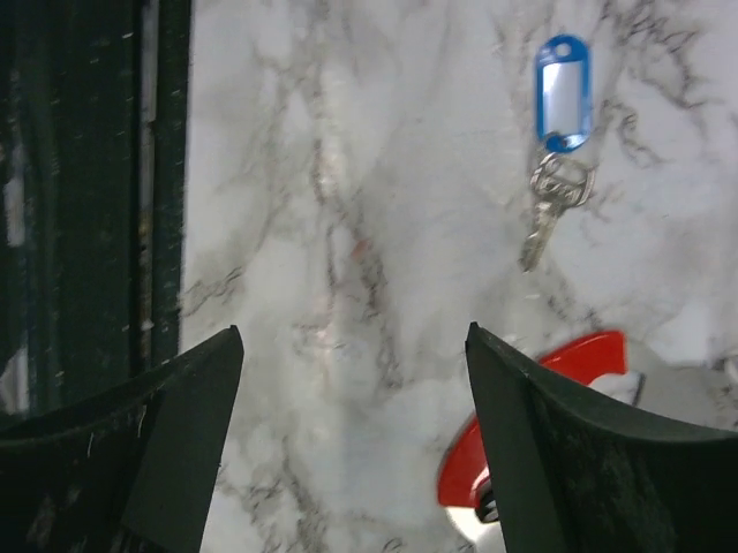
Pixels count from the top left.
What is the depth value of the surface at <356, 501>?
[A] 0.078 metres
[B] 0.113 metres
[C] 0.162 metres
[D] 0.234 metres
D
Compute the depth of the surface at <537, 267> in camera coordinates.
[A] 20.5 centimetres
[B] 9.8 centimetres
A
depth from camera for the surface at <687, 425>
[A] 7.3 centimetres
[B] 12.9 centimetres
A
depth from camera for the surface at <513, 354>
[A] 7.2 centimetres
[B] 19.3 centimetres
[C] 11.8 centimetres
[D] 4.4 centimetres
C
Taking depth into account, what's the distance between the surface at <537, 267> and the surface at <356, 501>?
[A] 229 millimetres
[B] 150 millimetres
B
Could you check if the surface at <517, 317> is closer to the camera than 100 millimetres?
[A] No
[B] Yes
A
